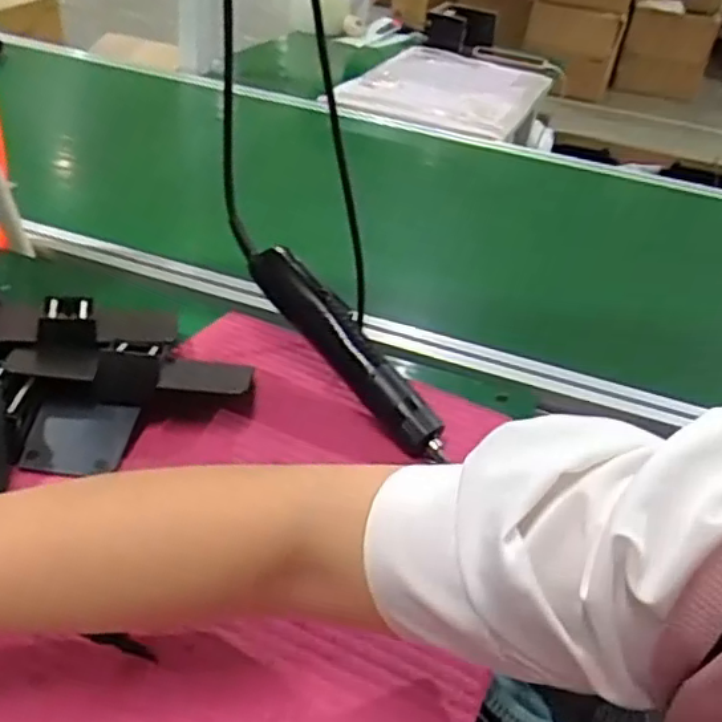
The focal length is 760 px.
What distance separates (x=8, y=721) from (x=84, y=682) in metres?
0.04

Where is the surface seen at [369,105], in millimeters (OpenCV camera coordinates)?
(14, -422, 1250)

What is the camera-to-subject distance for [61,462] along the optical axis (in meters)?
0.48

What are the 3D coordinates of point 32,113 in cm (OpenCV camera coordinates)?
(-60.7, -45.8, 139.8)

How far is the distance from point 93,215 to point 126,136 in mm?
211

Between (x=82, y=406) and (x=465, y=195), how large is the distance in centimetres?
94.3

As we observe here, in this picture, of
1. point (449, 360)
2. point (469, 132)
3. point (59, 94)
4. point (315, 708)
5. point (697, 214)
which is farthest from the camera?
point (697, 214)

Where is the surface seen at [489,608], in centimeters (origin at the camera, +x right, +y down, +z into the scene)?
(4.7, 9.1, 27.7)

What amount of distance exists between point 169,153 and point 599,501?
1312 millimetres

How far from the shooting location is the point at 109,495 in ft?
1.11

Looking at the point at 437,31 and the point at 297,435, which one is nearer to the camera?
the point at 297,435

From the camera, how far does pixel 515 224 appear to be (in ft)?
4.61

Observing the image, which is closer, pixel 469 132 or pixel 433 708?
pixel 433 708

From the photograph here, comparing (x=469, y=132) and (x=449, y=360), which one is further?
(x=469, y=132)

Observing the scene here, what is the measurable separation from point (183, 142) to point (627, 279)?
0.94m

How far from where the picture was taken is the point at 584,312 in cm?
164.9

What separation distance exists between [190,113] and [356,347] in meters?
0.96

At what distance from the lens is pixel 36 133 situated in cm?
141.9

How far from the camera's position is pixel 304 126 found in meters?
1.29

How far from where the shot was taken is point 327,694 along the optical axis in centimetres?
37.3

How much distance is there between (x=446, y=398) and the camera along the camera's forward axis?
0.59m

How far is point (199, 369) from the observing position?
54.2 cm

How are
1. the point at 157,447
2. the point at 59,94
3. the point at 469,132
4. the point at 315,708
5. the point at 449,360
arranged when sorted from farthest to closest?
the point at 59,94 > the point at 469,132 > the point at 449,360 > the point at 157,447 > the point at 315,708
